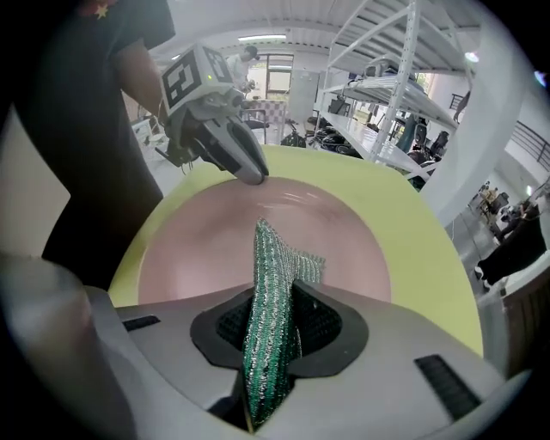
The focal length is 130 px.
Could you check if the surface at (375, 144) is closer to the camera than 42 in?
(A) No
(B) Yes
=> B
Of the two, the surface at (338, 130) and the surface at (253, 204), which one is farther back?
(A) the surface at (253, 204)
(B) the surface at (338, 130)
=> B
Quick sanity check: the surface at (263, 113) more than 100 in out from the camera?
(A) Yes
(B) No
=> B
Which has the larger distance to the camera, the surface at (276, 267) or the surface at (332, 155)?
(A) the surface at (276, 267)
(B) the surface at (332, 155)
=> B
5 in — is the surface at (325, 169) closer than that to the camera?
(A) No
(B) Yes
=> A
